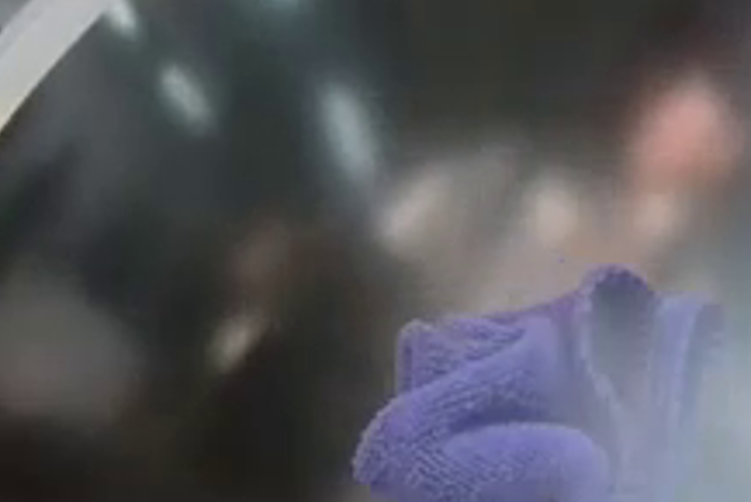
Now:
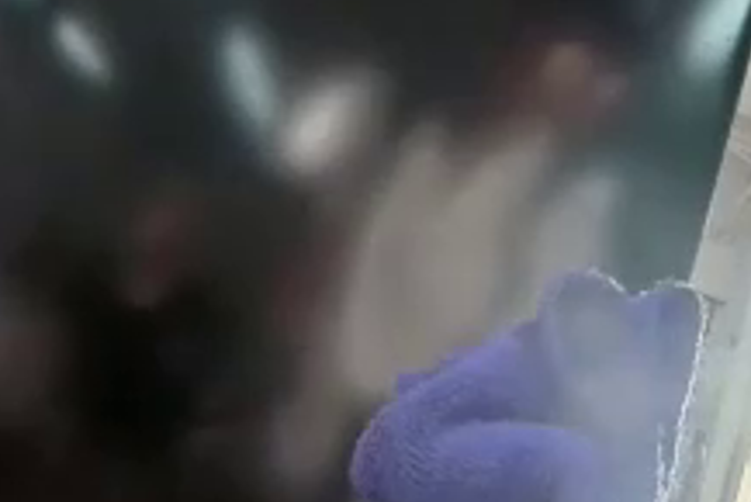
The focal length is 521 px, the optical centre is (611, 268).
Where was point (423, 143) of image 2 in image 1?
moved
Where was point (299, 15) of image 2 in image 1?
moved
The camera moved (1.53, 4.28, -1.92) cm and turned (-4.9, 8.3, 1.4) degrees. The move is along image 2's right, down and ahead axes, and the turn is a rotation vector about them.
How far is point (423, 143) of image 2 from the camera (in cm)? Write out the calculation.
In image 1: it moved, so can't triangulate
Depth ≈ 15.1 cm
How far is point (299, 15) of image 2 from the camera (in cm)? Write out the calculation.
In image 1: it moved, so can't triangulate
Depth ≈ 16.4 cm
